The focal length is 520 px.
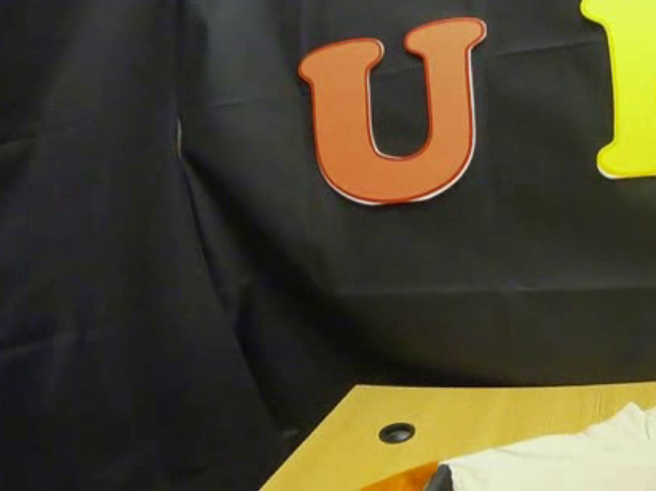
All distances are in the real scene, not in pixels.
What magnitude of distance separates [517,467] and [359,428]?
28.5 cm

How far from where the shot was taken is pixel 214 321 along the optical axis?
97.8 centimetres

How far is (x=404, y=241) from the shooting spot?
2.537 feet

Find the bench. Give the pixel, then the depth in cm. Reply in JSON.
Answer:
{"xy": [527, 418], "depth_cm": 63.9}

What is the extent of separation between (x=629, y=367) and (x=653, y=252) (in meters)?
0.206

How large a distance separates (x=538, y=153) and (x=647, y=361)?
37.7 cm

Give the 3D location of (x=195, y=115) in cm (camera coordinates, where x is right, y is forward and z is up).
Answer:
(-27.4, 93.0, 26.3)

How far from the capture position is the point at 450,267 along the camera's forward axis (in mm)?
739

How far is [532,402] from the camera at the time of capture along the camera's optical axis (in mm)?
679

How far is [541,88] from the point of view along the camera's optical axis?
0.606 meters

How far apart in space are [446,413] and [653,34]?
2.239 feet

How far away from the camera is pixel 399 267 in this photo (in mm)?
786

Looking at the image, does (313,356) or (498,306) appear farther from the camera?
(313,356)

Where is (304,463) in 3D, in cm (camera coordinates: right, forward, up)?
(-6.4, 68.1, -33.8)

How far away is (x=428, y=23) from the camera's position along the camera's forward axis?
0.694m

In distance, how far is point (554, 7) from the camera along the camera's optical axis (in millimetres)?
578
